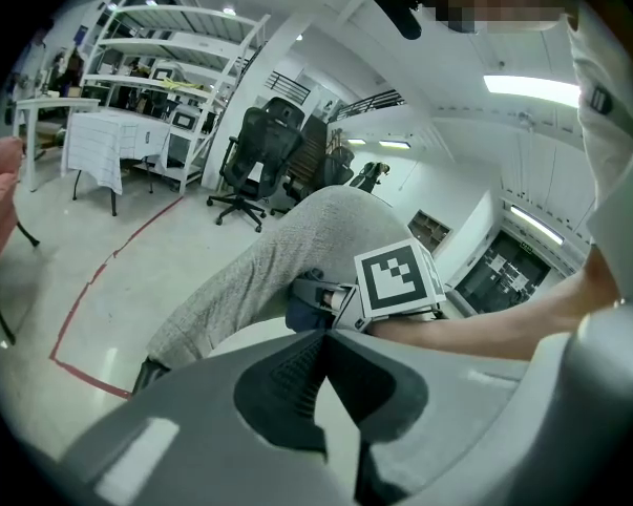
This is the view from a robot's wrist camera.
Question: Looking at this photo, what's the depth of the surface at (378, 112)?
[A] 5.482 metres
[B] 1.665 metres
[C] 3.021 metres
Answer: [C] 3.021 metres

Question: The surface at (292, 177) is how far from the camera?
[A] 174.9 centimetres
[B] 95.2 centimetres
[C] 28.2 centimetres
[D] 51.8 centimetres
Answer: [A] 174.9 centimetres

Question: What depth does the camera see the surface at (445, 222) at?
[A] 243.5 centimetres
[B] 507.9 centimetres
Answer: [A] 243.5 centimetres

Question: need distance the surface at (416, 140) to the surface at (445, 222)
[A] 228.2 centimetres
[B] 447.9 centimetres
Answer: [A] 228.2 centimetres

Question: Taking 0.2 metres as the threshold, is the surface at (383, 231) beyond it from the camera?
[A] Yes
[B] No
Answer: [A] Yes

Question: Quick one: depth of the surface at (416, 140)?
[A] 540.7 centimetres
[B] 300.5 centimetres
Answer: [B] 300.5 centimetres

